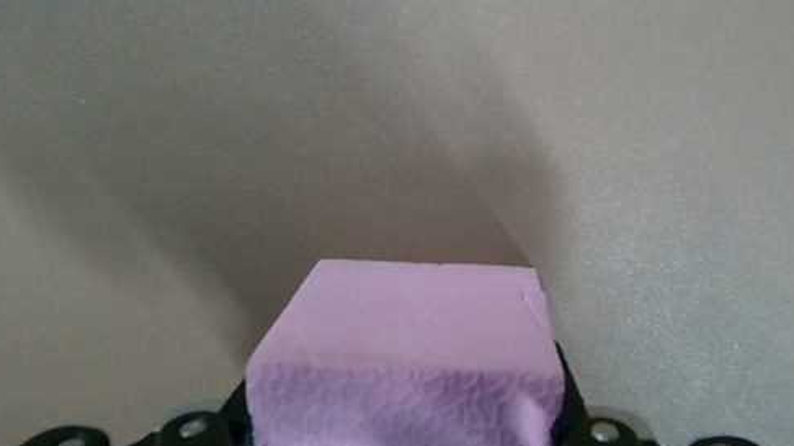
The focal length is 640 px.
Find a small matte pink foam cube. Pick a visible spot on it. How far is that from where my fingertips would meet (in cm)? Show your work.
Where the fingertips would meet: at (416, 390), depth ≈ 16.4 cm
Small matte pink foam cube: at (405, 381), depth ≈ 11.4 cm
Ahead = object depth − fingertip depth = 11.4 − 16.4 = -5.0 cm
Right of the fingertips ≈ 0.1 cm
Down from the fingertips ≈ -2.0 cm
Straight-line distance = √(ahead² + right² + down²) = √((-5.0)² + 0.1² + (-2.0)²) = 5.4 cm
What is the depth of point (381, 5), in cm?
16.6
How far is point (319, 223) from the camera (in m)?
0.175
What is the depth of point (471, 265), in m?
0.173
